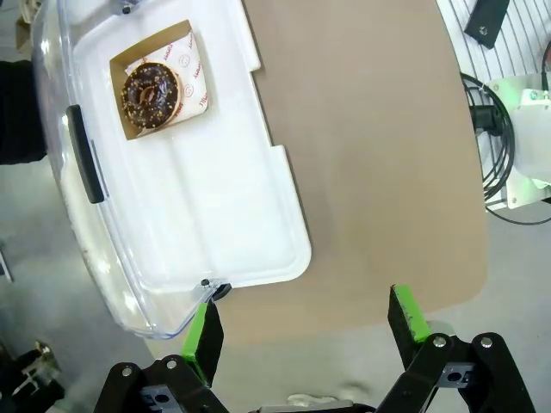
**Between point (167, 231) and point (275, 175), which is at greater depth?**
point (167, 231)

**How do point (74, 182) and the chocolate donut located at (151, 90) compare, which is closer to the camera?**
point (74, 182)

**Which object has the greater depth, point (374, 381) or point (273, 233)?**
point (374, 381)

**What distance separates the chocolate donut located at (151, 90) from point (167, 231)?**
about 0.213 m

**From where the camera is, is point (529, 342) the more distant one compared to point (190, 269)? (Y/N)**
Y

